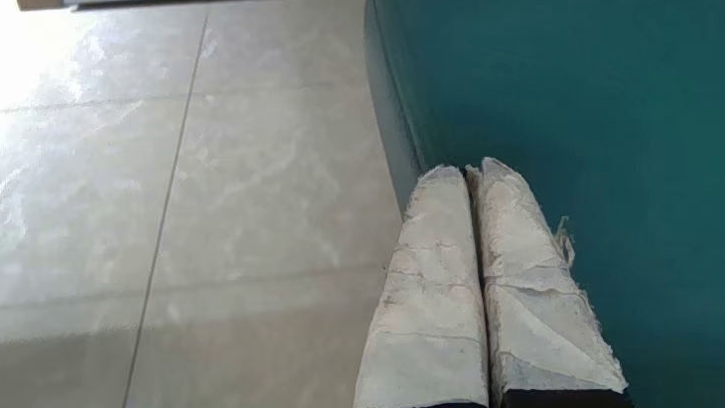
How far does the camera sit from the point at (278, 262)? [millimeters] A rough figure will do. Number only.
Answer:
1039
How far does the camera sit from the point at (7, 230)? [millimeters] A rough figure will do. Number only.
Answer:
1138
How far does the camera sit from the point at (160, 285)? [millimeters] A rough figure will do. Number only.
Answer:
1017
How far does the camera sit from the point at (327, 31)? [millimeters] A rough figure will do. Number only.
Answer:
1668
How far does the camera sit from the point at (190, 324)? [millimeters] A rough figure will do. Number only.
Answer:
953
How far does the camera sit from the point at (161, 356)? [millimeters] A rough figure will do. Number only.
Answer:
912
